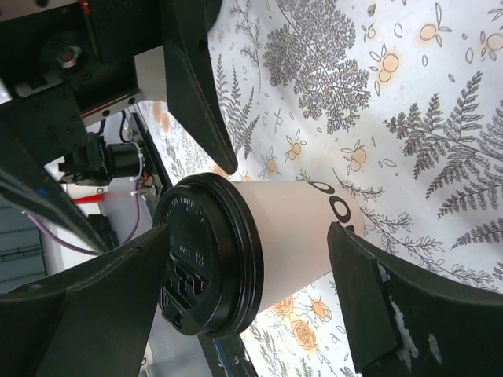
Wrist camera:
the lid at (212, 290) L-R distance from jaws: Left: 1.7 centimeters.
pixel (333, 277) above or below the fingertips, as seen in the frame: Below.
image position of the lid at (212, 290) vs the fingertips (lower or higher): Lower.
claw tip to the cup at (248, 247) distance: 0.9 centimeters.
